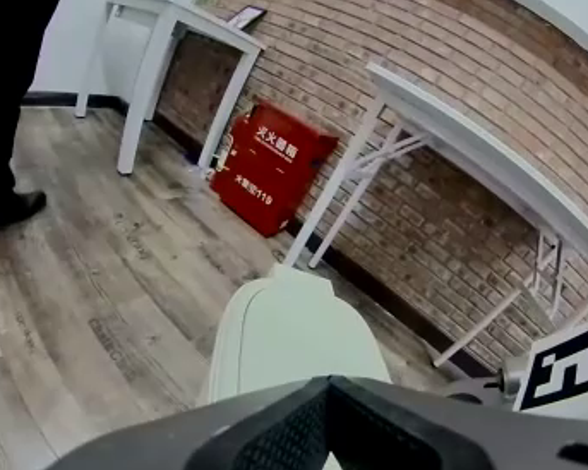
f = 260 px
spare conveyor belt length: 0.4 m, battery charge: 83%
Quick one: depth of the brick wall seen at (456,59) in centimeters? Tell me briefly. Close to 79.6 centimetres.
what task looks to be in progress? Unclear, maybe approaching the rounded white object
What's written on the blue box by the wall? The box is red, not blue, and its white Chinese text marks it as a fire extinguisher box, with the number 119.
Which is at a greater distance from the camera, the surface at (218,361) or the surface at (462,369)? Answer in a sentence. It would be the surface at (462,369).
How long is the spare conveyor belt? The spare conveyor belt is 0.4 m long.
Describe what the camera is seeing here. A tilted view of a room with a wood-look floor, a brick wall, white tables, a red fire extinguisher box, a rounded white object in front of the gripper, and part of a person in dark clothes at the left.
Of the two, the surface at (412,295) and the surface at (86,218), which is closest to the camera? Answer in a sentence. It looks like the surface at (86,218) is nearer.
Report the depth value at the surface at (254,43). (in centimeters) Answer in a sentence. It's roughly 112.8 centimetres from the lens.
